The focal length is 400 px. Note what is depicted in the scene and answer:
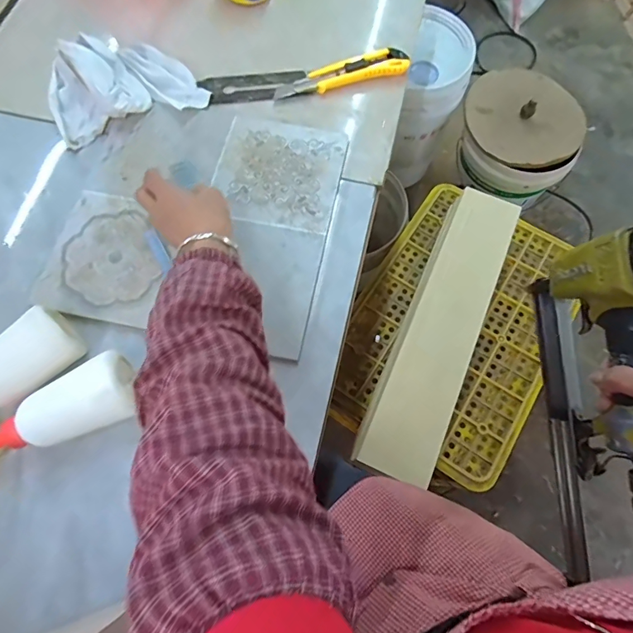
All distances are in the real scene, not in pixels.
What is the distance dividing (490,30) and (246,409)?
197.6 cm

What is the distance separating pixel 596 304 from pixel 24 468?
562mm

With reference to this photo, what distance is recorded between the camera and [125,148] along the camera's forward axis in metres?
0.50

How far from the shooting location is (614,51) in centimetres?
152.0

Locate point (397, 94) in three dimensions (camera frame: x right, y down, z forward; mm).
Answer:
(109, -298, 533)

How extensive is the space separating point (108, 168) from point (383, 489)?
0.53m

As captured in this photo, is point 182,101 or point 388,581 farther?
point 182,101

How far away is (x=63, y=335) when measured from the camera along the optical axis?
378 millimetres

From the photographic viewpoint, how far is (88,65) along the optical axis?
474mm

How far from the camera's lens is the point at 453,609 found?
38.6 centimetres

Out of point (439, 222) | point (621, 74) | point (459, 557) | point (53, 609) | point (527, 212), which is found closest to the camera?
point (53, 609)

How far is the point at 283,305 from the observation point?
434 millimetres

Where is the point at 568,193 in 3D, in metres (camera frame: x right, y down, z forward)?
(0.836, -0.406, 1.322)

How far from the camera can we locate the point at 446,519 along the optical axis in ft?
1.57

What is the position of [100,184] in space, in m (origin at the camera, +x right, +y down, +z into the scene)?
(-0.262, -0.160, 0.483)

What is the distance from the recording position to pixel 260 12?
0.61m

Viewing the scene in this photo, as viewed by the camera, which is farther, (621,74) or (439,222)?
(621,74)

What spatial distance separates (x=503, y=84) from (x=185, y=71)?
0.86 meters

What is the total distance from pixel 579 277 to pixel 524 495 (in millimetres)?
836

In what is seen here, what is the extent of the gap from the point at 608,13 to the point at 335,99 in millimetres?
1757

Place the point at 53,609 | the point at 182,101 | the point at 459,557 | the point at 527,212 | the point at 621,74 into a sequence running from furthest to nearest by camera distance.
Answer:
the point at 621,74
the point at 527,212
the point at 182,101
the point at 459,557
the point at 53,609

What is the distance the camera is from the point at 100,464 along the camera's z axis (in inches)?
15.63

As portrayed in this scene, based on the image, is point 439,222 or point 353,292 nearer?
point 353,292
